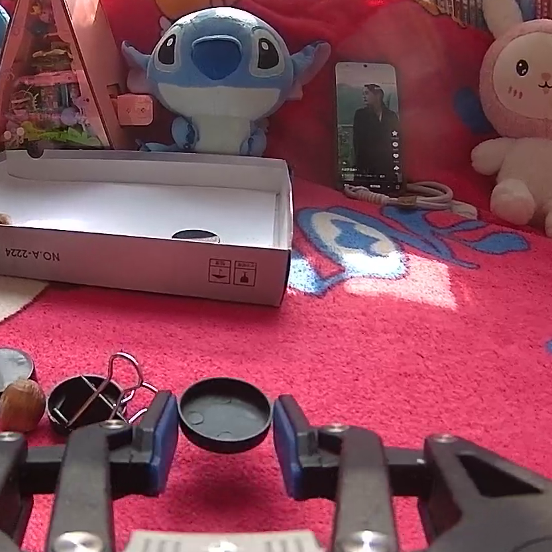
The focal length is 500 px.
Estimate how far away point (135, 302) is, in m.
0.28
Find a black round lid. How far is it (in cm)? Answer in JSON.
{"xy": [224, 415], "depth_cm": 16.0}
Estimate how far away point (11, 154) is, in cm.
48.5
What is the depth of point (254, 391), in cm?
16.0
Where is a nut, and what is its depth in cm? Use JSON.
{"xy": [21, 405], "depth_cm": 17.7}
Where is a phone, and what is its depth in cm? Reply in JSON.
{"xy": [370, 127], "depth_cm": 51.1}
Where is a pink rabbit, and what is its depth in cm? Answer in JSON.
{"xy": [542, 107], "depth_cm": 40.9}
